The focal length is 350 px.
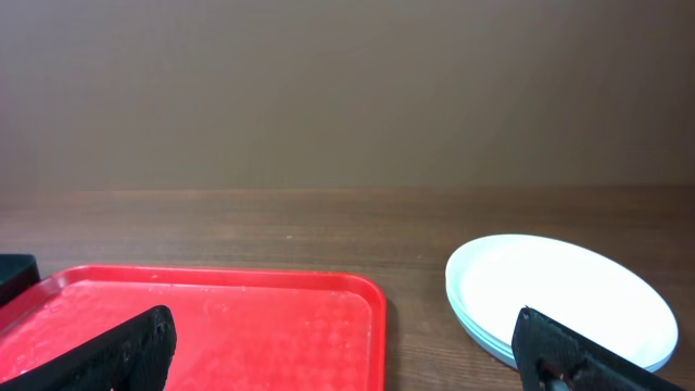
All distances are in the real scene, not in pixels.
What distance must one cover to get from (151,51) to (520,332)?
2.189 ft

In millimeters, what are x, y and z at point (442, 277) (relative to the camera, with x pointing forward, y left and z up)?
(394, -110, -93)

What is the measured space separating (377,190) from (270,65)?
271 millimetres

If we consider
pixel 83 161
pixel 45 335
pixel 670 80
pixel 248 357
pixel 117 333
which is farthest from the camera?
pixel 83 161

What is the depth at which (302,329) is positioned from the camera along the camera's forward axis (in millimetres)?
337

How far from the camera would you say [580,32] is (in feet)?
1.61

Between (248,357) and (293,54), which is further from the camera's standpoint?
(293,54)

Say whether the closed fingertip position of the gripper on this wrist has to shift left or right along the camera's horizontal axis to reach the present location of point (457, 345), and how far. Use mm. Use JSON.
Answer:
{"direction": "right", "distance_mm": 100}

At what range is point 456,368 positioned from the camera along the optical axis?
11.32 inches

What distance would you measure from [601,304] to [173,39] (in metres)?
0.67

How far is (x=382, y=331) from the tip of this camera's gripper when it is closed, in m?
0.24

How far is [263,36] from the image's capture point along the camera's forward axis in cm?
54.7

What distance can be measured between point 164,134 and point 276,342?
1.586ft

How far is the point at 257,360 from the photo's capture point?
1.008ft

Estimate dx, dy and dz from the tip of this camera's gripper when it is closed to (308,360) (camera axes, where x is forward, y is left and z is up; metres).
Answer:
(0.210, 0.030, -0.109)

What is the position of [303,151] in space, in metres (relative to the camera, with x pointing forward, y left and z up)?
(0.622, 0.072, 0.075)

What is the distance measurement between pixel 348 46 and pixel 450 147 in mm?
230

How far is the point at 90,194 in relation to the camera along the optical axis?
0.69m

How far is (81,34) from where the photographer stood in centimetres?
58.1

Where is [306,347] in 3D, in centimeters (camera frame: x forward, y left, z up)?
(31.8, 3.4, -13.8)

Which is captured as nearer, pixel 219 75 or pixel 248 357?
pixel 248 357

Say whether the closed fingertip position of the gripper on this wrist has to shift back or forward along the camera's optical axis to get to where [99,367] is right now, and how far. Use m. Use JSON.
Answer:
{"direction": "back", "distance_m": 0.028}

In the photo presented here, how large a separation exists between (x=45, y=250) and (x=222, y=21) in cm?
42.8

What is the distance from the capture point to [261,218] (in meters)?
0.55

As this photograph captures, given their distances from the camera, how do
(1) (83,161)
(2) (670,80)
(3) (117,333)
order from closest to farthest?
(3) (117,333), (2) (670,80), (1) (83,161)

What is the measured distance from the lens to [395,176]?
620mm

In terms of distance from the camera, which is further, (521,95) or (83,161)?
(83,161)
